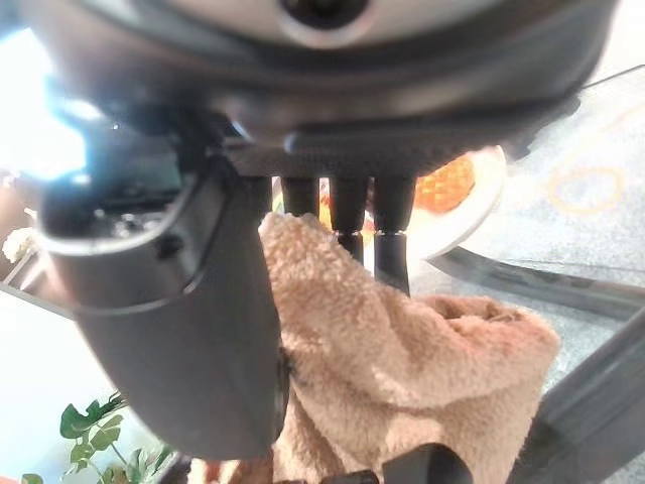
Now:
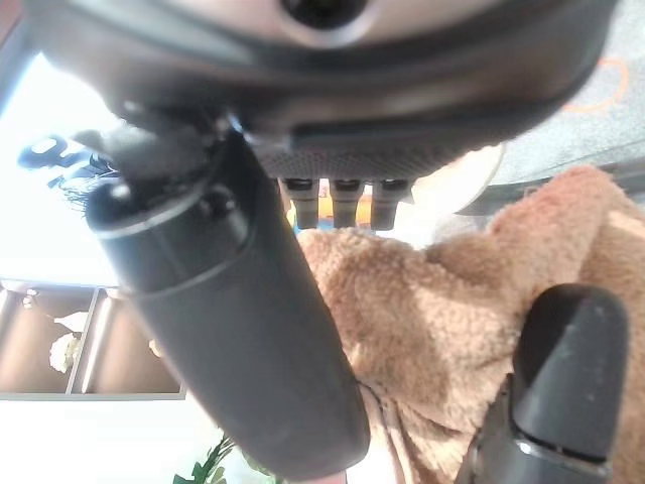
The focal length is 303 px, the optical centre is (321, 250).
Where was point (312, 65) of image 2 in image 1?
on the gripper
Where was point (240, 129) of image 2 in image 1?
moved
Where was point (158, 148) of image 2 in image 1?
moved
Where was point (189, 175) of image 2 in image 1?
moved
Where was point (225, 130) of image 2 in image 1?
moved
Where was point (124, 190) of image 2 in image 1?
moved
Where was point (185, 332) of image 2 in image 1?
moved
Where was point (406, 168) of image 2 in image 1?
on the gripper
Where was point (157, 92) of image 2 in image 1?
on the gripper
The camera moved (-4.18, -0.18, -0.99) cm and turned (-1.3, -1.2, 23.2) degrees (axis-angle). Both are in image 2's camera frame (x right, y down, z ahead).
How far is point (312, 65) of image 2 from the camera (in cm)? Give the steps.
In image 1: it moves with the camera, so can't triangulate
Depth: about 4.3 cm
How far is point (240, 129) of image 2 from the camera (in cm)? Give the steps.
In image 1: it moved, so can't triangulate
Depth: about 5.3 cm
